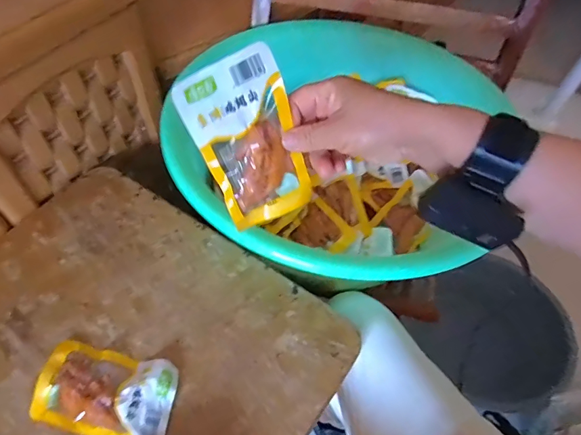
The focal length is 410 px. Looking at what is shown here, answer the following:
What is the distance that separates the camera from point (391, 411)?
1.401ft

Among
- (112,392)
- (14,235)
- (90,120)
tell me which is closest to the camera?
(112,392)

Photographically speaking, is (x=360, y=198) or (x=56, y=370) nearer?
(x=56, y=370)

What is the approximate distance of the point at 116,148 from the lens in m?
0.597

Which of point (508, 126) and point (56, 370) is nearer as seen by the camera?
point (508, 126)

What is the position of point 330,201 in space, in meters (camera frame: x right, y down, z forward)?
(0.054, -0.021, 0.589)

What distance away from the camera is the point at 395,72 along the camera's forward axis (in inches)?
27.48

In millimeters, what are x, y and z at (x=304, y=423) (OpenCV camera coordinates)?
(13, 199, 377)

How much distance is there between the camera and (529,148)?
1.040ft

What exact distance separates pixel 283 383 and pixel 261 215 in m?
0.173

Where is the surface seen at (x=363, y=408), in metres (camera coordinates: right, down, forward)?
(0.079, 0.211, 0.440)

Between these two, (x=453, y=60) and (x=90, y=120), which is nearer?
(x=90, y=120)

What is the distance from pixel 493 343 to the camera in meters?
0.856

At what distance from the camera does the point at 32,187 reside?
500 millimetres

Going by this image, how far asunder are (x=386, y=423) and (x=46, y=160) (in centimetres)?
51.2

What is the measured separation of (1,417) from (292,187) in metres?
0.360

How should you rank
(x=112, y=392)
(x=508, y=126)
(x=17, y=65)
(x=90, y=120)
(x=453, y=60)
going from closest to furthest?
(x=508, y=126), (x=112, y=392), (x=17, y=65), (x=90, y=120), (x=453, y=60)

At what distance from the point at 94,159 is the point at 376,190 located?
41.0 centimetres

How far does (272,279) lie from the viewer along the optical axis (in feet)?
1.543

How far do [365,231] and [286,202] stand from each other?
0.717ft

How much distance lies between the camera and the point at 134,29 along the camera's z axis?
0.528 meters

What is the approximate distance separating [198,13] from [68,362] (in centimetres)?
88.0

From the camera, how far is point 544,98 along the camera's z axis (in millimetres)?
1368
